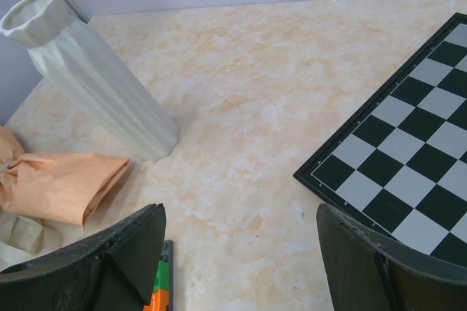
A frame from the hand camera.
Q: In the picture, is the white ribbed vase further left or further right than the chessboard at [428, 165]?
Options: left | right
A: left
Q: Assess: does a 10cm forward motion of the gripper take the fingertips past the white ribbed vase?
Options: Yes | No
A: No
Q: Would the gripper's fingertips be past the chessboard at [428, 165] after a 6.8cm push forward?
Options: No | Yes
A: No
